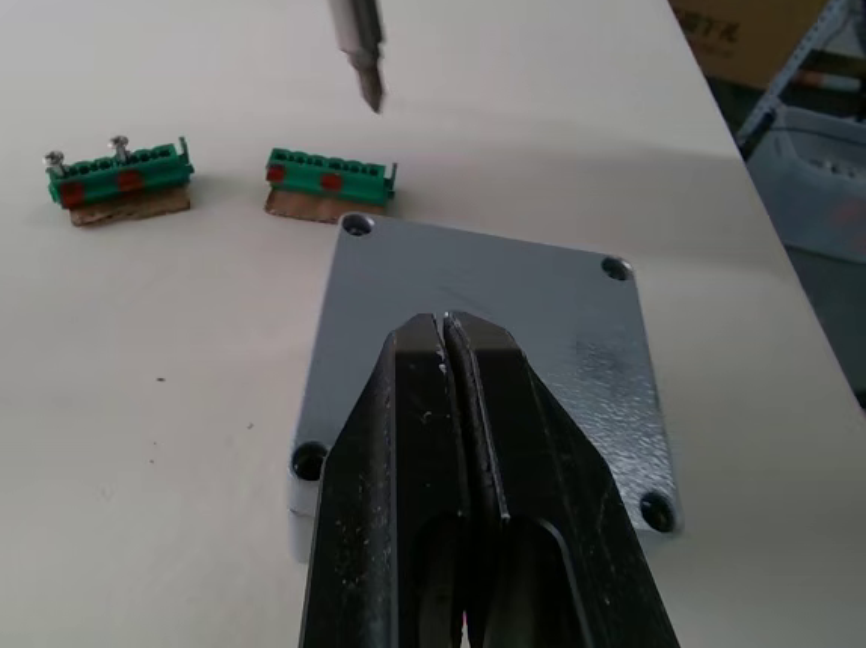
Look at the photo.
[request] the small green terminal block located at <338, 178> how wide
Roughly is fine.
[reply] 15 millimeters
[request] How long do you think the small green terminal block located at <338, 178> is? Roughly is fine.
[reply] 48 millimeters
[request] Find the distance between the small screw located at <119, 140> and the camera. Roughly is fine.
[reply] 209 millimeters
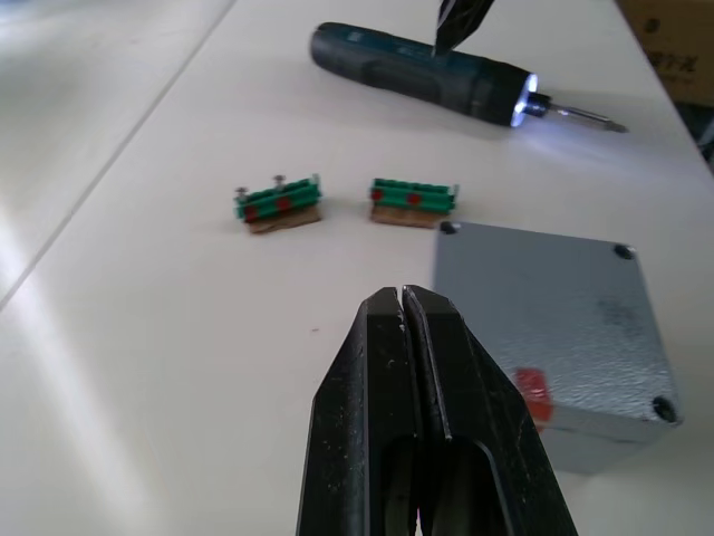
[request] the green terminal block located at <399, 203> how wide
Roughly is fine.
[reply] 25 millimeters
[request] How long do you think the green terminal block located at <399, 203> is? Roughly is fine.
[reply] 47 millimeters
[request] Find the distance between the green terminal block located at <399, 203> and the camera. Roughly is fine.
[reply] 258 millimeters
